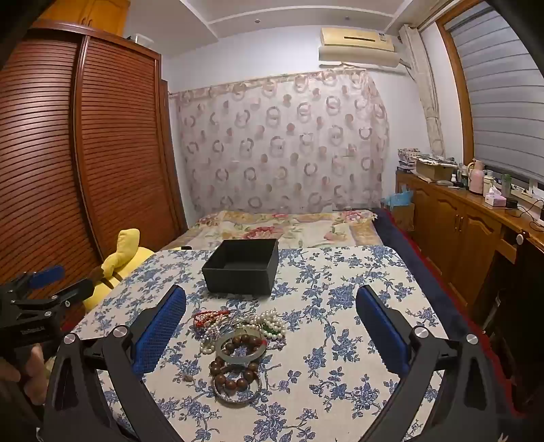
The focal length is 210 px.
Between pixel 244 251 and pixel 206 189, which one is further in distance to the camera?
pixel 206 189

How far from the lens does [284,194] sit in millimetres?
2263

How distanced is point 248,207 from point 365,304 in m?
2.311

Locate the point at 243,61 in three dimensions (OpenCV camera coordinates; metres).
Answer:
(-0.310, -1.872, 1.757)

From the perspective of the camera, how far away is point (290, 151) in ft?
6.835

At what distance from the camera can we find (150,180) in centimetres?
116.6

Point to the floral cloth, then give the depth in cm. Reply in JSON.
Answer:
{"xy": [340, 306], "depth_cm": 32.4}

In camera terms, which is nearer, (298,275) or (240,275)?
(240,275)

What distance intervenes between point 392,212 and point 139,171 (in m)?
1.985

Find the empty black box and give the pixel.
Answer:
[241,267]

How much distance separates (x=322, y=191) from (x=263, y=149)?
77.6 centimetres

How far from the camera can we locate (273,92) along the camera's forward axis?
6.108ft

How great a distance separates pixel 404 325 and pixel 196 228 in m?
1.532

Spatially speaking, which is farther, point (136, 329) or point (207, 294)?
point (207, 294)

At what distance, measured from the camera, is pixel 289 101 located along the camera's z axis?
188.4 cm

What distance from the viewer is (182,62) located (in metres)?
1.798

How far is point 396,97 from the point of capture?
5.403 feet

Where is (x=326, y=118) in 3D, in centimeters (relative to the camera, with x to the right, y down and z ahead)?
(56.8, -114.5, 189.3)

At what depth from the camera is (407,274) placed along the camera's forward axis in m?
0.362
